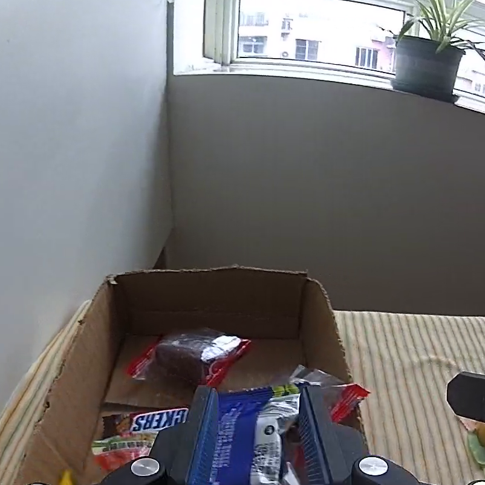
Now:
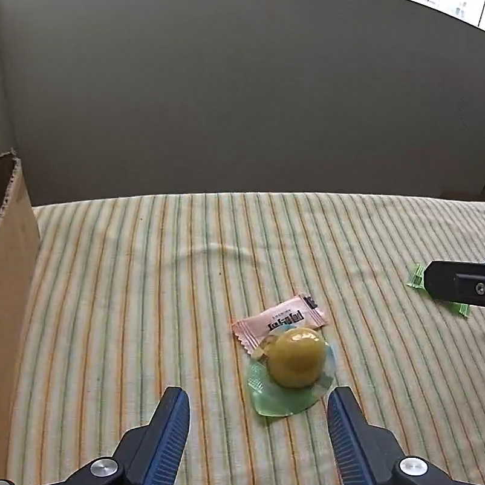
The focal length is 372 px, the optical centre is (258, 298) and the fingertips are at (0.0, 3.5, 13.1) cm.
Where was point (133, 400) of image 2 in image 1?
[410, 464]
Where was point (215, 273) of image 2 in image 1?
[438, 376]
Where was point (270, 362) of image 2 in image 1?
[480, 433]
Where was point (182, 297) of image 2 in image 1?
[422, 392]
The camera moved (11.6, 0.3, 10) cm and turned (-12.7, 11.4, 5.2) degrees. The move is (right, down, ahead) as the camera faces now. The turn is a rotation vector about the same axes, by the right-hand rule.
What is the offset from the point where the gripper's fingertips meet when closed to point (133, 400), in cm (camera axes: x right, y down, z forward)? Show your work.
Match in image 1: (410, 464)
Lens distortion: too large to triangulate
Estimated depth ≈ 15.3 cm
Right of the camera ≈ -5.5 cm
Down from the camera ≈ 4.5 cm
Offset = (right, down, depth) - fingertips = (-5.5, 4.5, 15.3) - (0.0, 3.5, 13.1) = (-5.5, 1.0, 2.2) cm
Would closing now pinch that exact spot? no
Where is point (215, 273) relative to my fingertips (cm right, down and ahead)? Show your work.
Match in image 1: (438, 376)
Lens distortion: too large to triangulate
Estimated depth ≈ 20.8 cm
Right of the camera = (x - centre x) · depth / focal length = (215 - 258) · 20.8 / 372 = -2.4 cm
Down from the camera = (y - centre y) · depth / focal length = (273 - 298) · 20.8 / 372 = -1.4 cm
Offset = (right, down, depth) - fingertips = (-2.4, -1.4, 20.8) - (0.0, 3.5, 13.1) = (-2.4, -4.9, 7.7) cm
Would closing now pinch that exact spot? no
